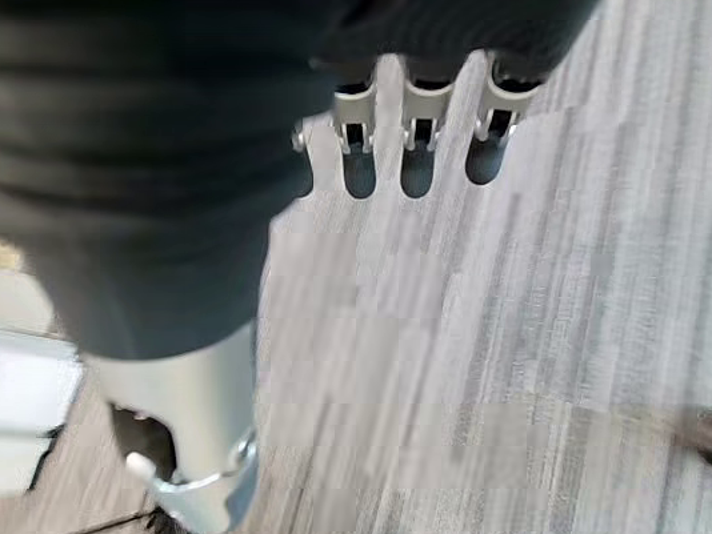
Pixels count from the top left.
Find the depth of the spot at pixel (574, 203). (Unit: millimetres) 692
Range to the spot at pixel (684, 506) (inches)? 19.1
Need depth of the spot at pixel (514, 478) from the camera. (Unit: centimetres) 61.2
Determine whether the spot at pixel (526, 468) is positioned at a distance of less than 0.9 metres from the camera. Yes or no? yes
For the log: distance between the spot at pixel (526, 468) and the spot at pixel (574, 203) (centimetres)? 41.3
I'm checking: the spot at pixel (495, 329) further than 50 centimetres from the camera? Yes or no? yes
